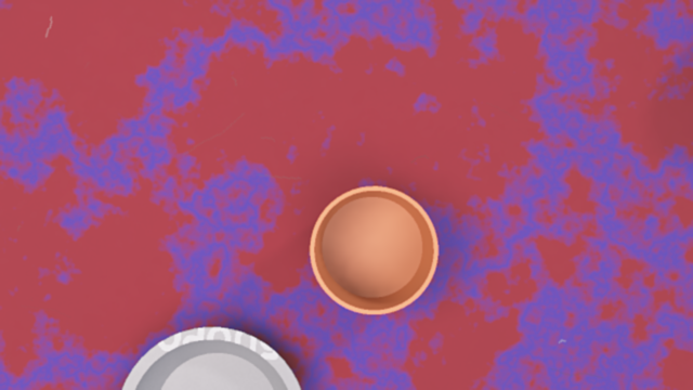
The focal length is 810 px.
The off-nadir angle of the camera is 2°.
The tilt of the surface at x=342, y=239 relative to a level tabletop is 0°.
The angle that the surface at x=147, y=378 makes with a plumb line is 27°.
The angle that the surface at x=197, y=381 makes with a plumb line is 90°.
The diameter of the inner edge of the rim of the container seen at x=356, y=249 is 3.9 centimetres.
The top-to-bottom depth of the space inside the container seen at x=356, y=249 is 2.8 centimetres.
